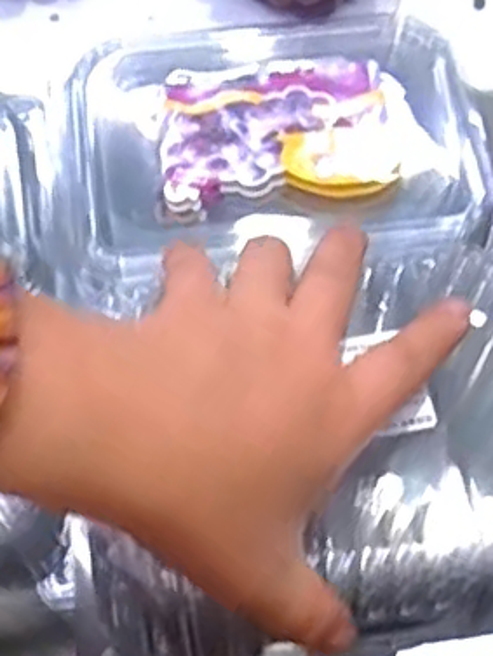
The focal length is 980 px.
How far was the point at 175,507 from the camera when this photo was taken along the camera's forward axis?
25.5 centimetres

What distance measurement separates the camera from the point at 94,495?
24.5cm

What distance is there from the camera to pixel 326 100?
470 mm

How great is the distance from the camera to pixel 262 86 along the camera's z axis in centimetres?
46.9

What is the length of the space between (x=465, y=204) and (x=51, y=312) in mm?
257

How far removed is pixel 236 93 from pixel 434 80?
0.311 ft

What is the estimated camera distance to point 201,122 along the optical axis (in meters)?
0.459

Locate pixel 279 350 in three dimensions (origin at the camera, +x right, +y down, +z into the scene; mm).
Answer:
(10, 7, 301)

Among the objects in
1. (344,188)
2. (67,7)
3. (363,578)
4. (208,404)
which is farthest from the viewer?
(67,7)

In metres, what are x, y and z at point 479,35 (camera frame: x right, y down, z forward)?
(0.143, -0.177, 0.643)

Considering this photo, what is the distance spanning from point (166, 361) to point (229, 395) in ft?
0.068

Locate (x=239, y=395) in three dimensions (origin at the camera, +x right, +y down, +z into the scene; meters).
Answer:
(-0.002, 0.019, 0.274)

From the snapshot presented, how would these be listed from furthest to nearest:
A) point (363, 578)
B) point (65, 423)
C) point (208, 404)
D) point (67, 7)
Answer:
point (67, 7)
point (363, 578)
point (208, 404)
point (65, 423)

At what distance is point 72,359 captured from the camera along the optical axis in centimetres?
24.1

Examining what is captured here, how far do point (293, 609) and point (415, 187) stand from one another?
0.747 ft

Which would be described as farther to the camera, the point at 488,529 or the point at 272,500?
the point at 488,529

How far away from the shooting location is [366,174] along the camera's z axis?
453 mm

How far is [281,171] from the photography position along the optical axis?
449 millimetres

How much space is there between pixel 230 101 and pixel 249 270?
14.8 centimetres

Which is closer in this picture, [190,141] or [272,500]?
[272,500]

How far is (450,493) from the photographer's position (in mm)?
330

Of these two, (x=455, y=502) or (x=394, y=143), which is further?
(x=394, y=143)

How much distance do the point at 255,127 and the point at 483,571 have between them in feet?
0.749
